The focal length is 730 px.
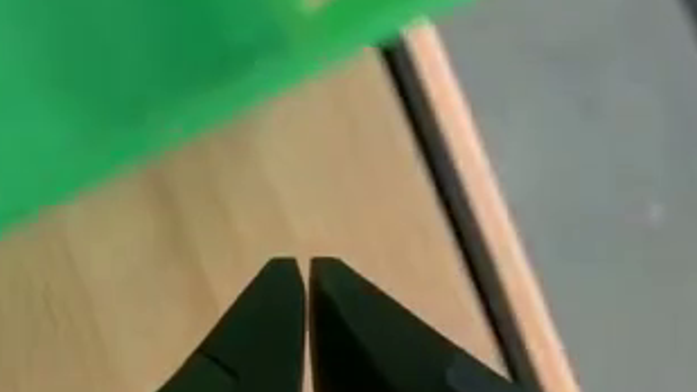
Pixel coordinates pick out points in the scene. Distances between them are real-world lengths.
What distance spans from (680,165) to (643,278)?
0.203 metres

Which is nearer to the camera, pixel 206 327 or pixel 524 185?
pixel 206 327

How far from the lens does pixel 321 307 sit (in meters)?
0.094

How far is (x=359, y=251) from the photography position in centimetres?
17.9

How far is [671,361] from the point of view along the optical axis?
123.8cm

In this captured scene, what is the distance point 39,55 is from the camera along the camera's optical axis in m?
0.153

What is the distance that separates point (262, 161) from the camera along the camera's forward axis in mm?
174

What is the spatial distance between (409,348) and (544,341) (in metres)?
0.115

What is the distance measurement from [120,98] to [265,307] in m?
0.088

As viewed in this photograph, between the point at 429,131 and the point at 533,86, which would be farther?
the point at 533,86

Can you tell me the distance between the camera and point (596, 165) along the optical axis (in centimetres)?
123.5

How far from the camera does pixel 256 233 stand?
17.1cm

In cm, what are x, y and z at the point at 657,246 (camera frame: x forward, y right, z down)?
(125.6, 48.5, 7.9)

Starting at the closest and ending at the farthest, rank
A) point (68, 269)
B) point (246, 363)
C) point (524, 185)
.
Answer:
point (246, 363)
point (68, 269)
point (524, 185)

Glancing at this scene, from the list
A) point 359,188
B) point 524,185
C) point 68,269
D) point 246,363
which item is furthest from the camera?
point 524,185

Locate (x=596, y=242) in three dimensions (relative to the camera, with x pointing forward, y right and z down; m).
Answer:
(1.218, 0.379, 0.071)

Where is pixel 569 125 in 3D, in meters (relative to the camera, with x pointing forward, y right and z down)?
(1.226, 0.343, -0.114)

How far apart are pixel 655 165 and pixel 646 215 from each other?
0.278 feet

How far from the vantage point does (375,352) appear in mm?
78

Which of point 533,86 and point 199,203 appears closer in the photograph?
point 199,203

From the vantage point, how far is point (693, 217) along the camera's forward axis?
1.289m

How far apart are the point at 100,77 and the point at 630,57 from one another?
4.127 ft
